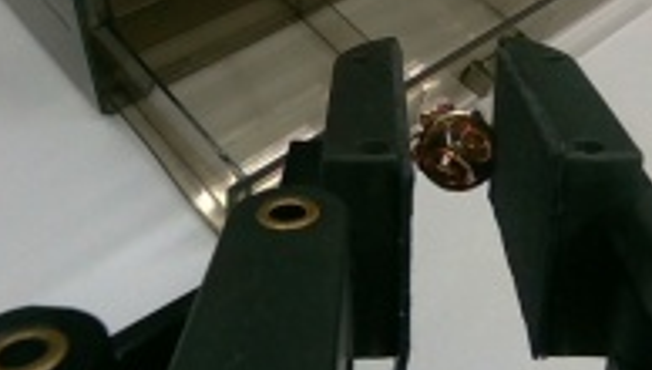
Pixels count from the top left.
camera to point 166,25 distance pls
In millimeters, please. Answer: ~239 millimeters.
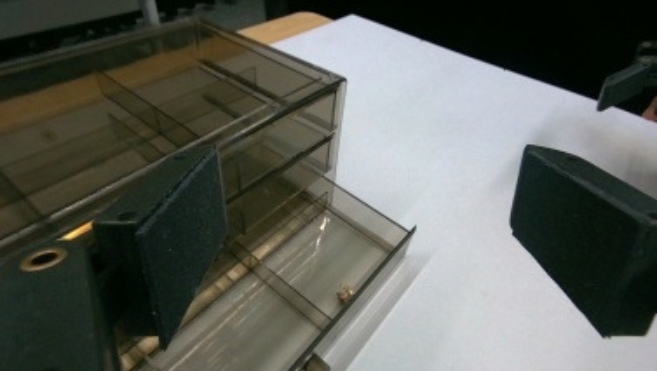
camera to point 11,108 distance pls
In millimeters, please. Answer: ~205 millimeters.
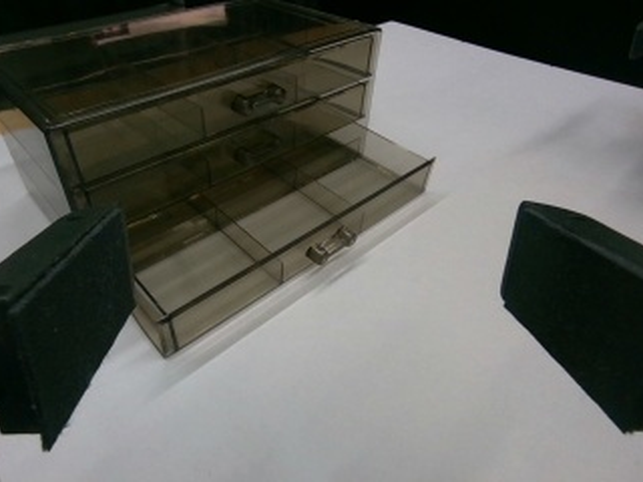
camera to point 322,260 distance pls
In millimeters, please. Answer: ~263 millimeters.
